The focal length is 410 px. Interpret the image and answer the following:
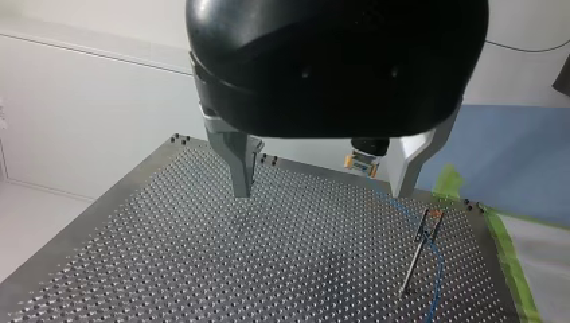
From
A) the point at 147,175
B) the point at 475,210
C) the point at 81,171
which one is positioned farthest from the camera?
the point at 81,171

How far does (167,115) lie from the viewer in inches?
62.70

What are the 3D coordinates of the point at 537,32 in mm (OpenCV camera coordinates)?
(843, -481, 1395)

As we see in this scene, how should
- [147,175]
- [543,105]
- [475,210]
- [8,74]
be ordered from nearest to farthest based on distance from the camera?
[147,175] → [475,210] → [543,105] → [8,74]

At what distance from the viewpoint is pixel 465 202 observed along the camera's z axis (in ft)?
3.39

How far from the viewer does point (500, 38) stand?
1418mm

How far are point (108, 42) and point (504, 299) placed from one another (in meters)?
1.60

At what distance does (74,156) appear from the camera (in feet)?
5.82

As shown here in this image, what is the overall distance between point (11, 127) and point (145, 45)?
2.287 ft

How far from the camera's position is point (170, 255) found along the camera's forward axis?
0.69 meters

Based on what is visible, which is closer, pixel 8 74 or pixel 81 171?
pixel 8 74

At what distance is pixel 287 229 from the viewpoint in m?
0.81

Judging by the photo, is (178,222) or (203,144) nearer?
(178,222)

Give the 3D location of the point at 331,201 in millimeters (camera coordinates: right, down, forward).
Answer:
(95, 61, 928)

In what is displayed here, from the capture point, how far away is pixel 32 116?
5.619 ft

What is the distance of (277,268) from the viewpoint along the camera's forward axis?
703 mm

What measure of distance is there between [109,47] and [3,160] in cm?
79.7

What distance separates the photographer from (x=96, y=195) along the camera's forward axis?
6.091ft

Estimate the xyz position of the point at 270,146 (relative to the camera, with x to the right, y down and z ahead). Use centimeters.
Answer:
(-7.2, -10.9, 157.0)

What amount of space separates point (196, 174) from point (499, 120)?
1004 mm

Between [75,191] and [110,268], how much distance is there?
140.8cm

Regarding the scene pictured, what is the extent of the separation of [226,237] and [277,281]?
138 mm

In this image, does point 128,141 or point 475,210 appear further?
point 128,141
